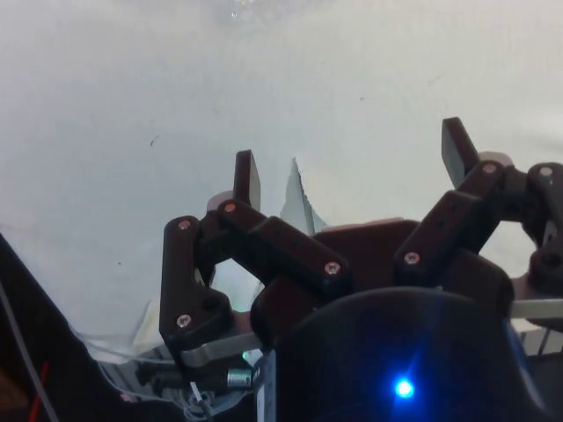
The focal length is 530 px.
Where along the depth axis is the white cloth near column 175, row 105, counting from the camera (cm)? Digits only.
54.7
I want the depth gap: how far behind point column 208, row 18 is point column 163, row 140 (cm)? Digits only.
9.0
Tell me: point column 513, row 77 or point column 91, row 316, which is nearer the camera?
point column 513, row 77
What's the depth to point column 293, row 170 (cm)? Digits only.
61.2
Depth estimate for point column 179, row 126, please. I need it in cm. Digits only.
56.5
